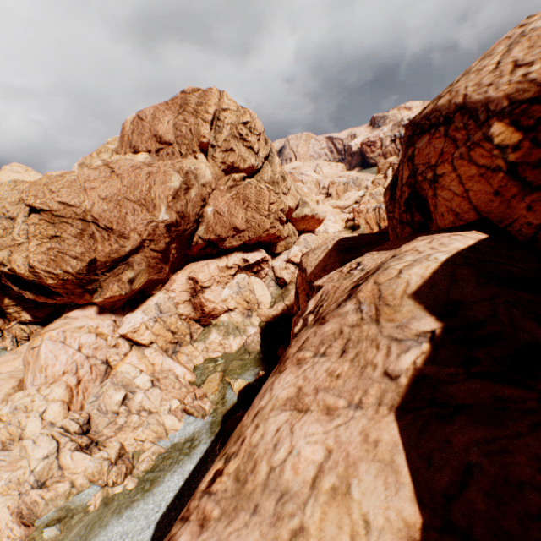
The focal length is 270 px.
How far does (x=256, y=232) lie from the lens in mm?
39719

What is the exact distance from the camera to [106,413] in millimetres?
26281

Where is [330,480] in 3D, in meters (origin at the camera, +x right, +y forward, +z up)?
(0.97, 4.36, -3.39)

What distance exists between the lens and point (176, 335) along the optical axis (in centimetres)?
3488

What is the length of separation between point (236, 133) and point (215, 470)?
4179 centimetres

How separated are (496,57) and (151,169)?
30.6m

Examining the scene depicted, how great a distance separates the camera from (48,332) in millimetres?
26438

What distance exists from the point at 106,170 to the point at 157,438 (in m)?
28.5

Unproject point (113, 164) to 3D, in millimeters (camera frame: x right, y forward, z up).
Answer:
(-17753, 30625, 12011)

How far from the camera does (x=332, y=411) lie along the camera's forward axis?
5.47 m

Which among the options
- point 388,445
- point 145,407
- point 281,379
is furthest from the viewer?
point 145,407

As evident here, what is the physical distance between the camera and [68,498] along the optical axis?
19812mm

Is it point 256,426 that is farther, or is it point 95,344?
point 95,344

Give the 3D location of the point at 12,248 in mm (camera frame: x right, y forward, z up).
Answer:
(-26254, 27500, 2191)

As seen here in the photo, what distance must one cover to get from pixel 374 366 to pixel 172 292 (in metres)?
33.3

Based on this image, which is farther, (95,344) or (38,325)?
(38,325)

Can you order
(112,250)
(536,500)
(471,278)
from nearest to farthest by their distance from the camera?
(536,500), (471,278), (112,250)

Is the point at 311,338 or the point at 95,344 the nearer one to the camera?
the point at 311,338

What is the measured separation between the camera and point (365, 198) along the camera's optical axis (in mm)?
57094

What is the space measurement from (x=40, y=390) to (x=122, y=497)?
39.7 feet

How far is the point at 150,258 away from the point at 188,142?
705 inches

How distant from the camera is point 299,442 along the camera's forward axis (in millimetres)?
5312

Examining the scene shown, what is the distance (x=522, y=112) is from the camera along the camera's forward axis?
7879 mm
